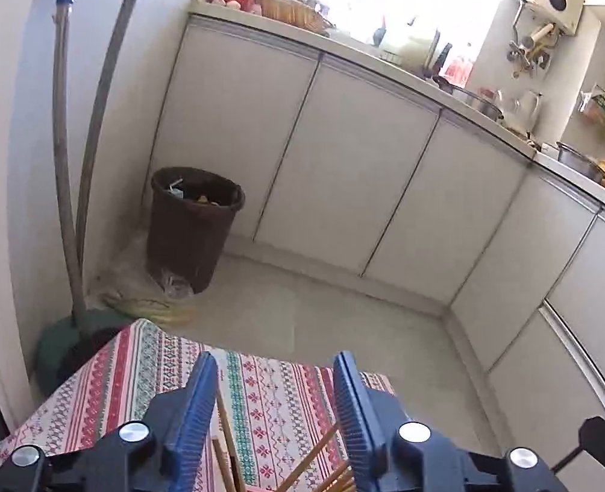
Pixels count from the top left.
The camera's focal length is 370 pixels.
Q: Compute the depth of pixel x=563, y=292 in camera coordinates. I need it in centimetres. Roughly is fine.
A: 85 cm
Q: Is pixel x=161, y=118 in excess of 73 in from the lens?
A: No
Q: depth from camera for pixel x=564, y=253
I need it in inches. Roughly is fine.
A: 35 in
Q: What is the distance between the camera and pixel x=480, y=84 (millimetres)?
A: 1478 mm
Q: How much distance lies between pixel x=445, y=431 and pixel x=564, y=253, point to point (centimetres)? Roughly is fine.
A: 62 cm
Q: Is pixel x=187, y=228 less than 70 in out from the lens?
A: Yes
